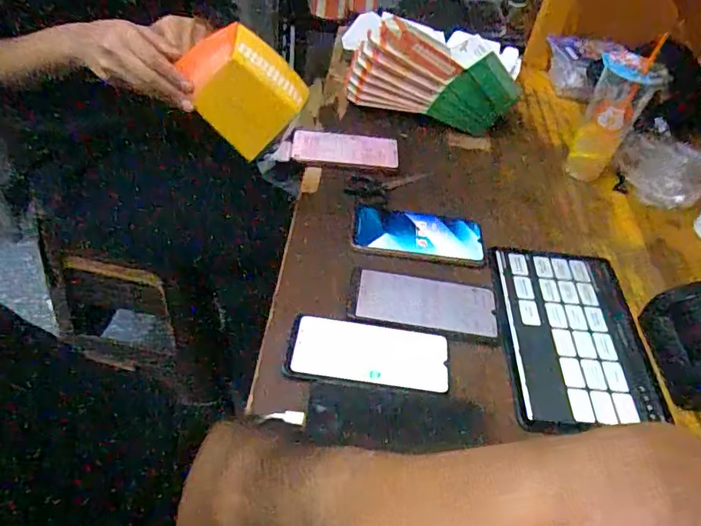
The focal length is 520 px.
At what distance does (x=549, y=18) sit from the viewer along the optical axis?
94.0 cm

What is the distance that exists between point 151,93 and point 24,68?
0.495 feet

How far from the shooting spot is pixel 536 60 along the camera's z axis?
0.996 m

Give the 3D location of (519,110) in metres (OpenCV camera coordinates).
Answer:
(0.271, -0.244, 0.822)

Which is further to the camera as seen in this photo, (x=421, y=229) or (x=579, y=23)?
(x=579, y=23)

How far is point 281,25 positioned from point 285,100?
119.0cm

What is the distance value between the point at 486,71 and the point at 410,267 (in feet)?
1.183

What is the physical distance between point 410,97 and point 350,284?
36.5 cm

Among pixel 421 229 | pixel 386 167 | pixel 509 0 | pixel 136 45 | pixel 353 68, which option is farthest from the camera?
pixel 509 0

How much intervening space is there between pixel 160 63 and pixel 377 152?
311 mm

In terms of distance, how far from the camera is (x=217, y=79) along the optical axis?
56.3 cm

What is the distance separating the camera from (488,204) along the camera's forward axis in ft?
2.520

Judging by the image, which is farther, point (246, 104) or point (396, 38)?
point (396, 38)

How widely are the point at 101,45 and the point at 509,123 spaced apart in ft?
1.904

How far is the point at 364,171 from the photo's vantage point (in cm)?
74.0

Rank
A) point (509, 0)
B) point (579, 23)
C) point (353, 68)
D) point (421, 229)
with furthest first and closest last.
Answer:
point (509, 0) → point (579, 23) → point (353, 68) → point (421, 229)

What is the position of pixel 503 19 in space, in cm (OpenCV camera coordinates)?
(48.2, -76.4, 162.2)

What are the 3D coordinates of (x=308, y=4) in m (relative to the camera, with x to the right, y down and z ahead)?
(-0.131, -0.837, 1.704)

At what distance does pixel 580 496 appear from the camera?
0.345 feet

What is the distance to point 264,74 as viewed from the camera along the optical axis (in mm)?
553

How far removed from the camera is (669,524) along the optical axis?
91mm

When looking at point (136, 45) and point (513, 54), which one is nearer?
point (136, 45)

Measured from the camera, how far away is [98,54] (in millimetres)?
563
